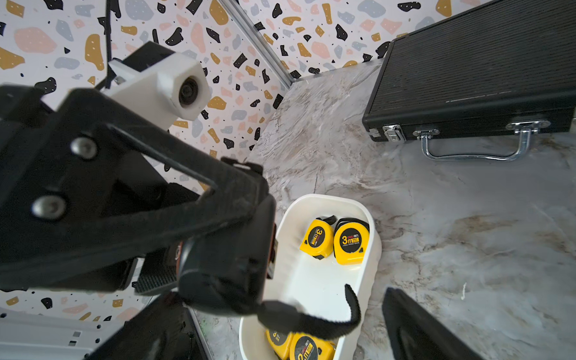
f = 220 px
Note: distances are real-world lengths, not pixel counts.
Question: Checking: how far is the spot at (214, 178) from the spot at (311, 283)? Use a full sentence.
Answer: The spot at (214, 178) and the spot at (311, 283) sit about 329 mm from each other.

Question: Out of the spot at (235, 5) and the spot at (214, 178), which is closer in? Use a full sentence.
Answer: Looking at the spot at (235, 5) and the spot at (214, 178), the camera sits closer to the spot at (214, 178).

Question: Which is the more faraway one, the spot at (500, 64) or the spot at (229, 166)? Use a full sentence.
Answer: Measured from the camera, the farther of the spot at (500, 64) and the spot at (229, 166) is the spot at (500, 64).

Question: Where along the depth axis is the spot at (230, 2), counting from the camera? Use a full sentence.
Answer: The spot at (230, 2) has a depth from the camera of 653 mm.

Question: What's the depth to the spot at (311, 283)? Use a full sentence.
Answer: The z-distance from the camera to the spot at (311, 283) is 362 mm.

Question: Estimate the camera's range to the spot at (90, 39). Use a full sentence.
Answer: The scene depth at the spot at (90, 39) is 507 mm.

